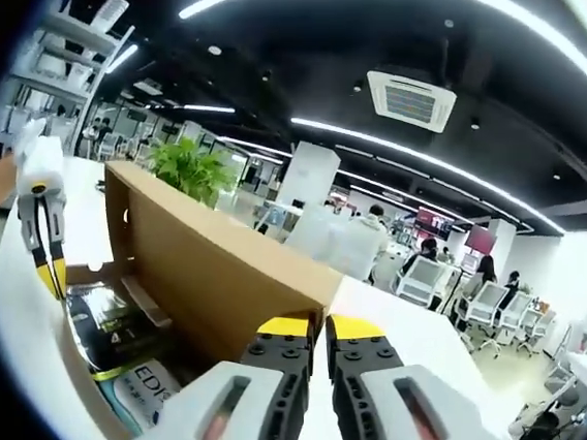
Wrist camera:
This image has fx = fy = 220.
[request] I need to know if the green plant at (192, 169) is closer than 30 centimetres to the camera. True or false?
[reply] false
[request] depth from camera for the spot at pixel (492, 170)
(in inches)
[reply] 91.8 inches
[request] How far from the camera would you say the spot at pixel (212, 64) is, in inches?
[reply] 109.0 inches
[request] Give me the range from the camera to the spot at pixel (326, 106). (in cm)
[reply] 314.6 centimetres
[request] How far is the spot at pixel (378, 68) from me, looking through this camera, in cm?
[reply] 179.2 centimetres
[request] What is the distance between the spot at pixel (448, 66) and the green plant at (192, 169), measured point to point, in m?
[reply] 2.260 metres
